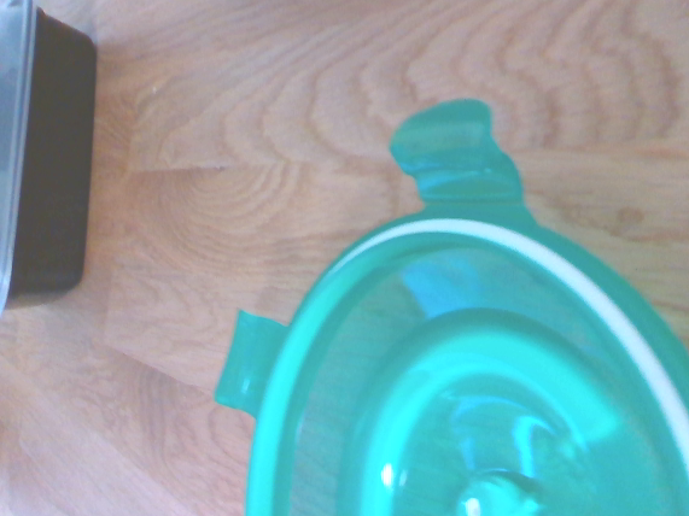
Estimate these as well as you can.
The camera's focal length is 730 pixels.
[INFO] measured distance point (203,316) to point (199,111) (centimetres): 9.5
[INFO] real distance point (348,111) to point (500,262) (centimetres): 8.9
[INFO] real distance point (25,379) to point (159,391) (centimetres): 22.2
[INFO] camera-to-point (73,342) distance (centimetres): 45.2
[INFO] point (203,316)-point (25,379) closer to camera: point (203,316)
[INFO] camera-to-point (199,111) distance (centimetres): 34.0
